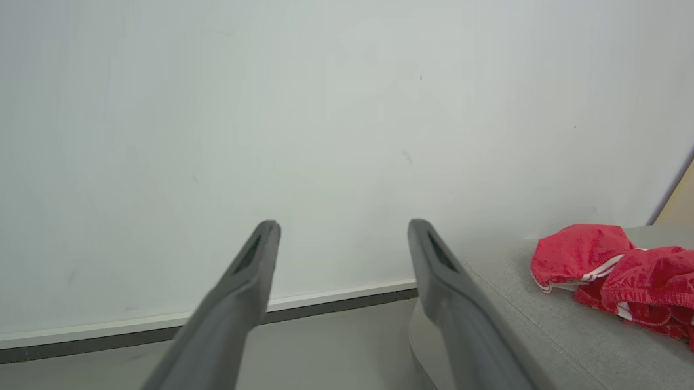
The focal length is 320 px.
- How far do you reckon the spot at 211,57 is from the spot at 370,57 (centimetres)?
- Around 27.0 cm, point to point.
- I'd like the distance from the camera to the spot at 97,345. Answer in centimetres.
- Somewhere near 59.4 cm.
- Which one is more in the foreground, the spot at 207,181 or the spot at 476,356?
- The nearer one is the spot at 476,356.
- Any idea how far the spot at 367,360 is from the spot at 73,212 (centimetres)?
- They're about 64.6 cm apart.
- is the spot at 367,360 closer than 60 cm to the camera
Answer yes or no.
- no
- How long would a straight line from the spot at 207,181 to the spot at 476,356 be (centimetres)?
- Somewhere around 56.5 cm.
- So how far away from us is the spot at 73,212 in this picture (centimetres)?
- The depth is 48.4 cm.
